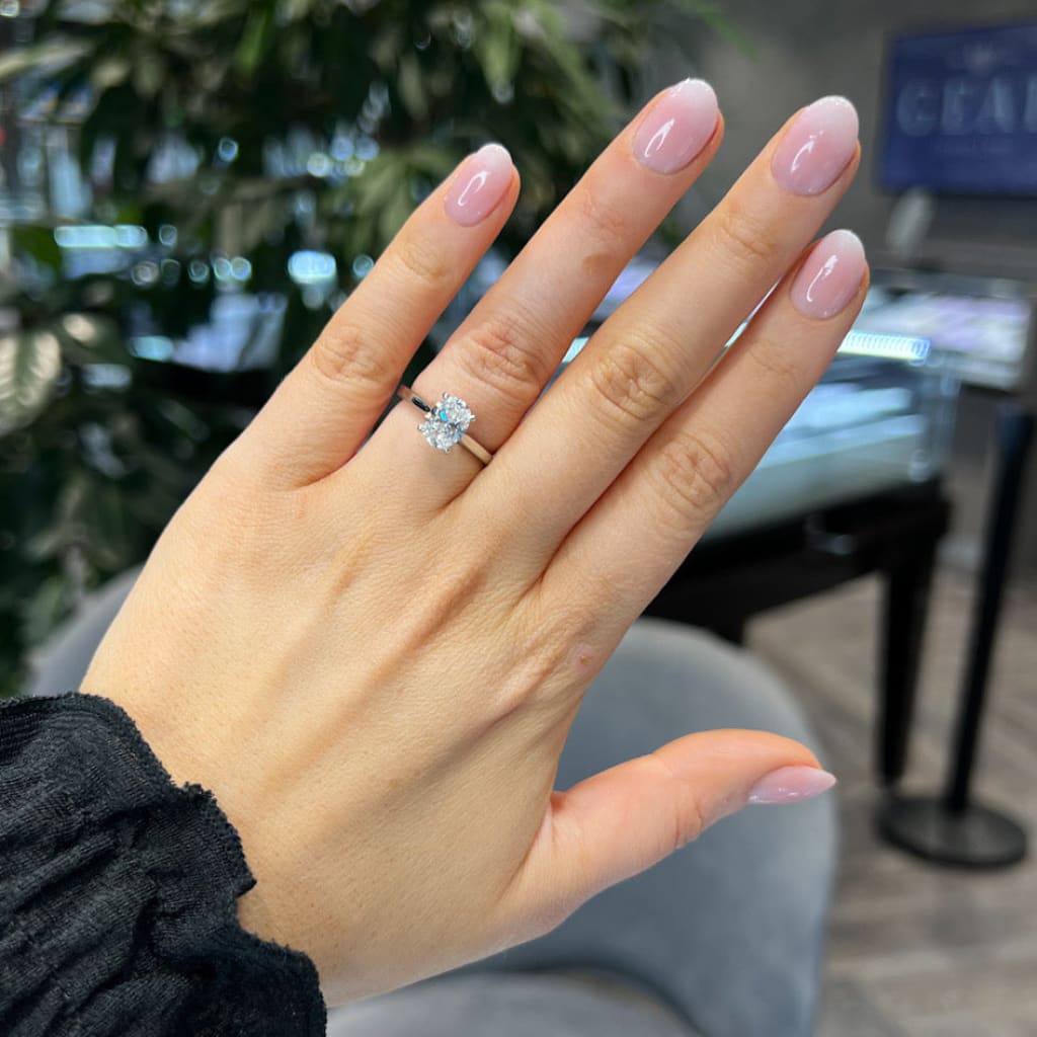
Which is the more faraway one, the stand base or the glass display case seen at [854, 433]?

the stand base

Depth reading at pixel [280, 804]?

around 110.0 cm

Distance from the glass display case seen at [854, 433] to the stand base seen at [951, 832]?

around 109.3 cm

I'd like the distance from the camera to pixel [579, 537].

around 114.0 cm

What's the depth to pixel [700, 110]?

around 104.3 cm

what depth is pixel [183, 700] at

around 112.0 cm

